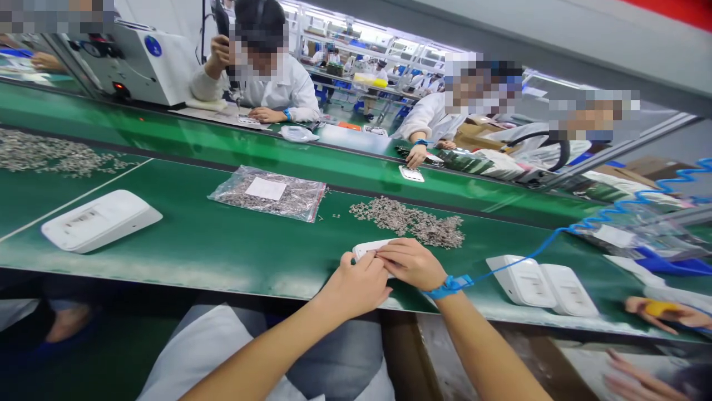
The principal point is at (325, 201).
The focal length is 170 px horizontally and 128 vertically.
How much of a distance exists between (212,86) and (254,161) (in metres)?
0.472

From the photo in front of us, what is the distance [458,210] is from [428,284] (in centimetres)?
85.6

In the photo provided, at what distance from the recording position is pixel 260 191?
423 mm

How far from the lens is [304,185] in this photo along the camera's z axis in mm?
489

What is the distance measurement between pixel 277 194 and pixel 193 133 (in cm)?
78.4

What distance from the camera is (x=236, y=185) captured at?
1.440ft

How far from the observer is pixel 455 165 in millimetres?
873

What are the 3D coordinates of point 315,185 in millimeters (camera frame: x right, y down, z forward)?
(-30, -62, 506)

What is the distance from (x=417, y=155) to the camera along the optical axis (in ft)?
2.414

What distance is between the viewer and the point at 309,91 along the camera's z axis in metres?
0.910

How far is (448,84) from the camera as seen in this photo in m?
0.882

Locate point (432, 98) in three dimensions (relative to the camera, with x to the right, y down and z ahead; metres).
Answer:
(0.562, -0.711, 0.916)

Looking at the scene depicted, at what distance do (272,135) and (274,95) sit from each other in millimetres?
400

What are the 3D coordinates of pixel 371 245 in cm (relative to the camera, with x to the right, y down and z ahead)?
(9.5, 12.2, 36.6)

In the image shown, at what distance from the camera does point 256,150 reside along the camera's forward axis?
103.1 centimetres

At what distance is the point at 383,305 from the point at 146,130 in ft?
3.953

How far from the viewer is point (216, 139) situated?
3.001 ft
